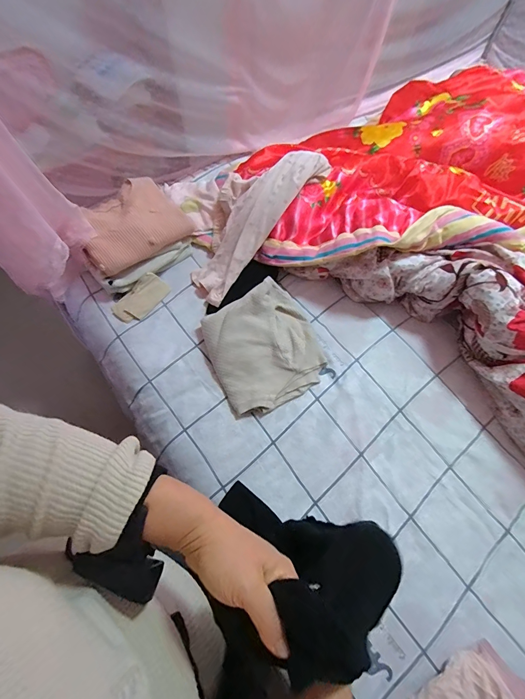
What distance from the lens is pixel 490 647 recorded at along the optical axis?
2.075 ft

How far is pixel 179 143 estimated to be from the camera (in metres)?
1.046

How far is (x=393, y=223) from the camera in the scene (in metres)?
0.829

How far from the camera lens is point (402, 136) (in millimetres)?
1019

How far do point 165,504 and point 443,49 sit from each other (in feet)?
6.388

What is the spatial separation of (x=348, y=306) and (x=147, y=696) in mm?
859

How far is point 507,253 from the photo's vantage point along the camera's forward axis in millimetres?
795

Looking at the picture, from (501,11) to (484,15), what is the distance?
0.341 feet

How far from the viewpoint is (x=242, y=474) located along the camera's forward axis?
755mm

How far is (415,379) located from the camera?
86.3 centimetres

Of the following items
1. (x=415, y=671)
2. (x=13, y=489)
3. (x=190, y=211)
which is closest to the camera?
(x=13, y=489)

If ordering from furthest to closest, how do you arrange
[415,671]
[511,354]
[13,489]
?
[511,354], [415,671], [13,489]

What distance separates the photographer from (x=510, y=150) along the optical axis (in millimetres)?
982

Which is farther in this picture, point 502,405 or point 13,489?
point 502,405

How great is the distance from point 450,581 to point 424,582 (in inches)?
1.96

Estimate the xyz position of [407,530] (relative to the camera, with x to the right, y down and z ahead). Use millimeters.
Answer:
(304, 380, 720)

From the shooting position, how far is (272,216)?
0.878m

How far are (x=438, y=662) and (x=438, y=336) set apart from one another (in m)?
0.694

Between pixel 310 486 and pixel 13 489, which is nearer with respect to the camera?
pixel 13 489

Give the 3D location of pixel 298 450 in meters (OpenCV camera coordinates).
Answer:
(0.082, 0.229, 0.782)

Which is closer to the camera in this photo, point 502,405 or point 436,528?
point 436,528

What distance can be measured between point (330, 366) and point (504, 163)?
79.4cm

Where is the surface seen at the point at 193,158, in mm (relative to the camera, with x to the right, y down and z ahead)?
(-224, -624, 1121)
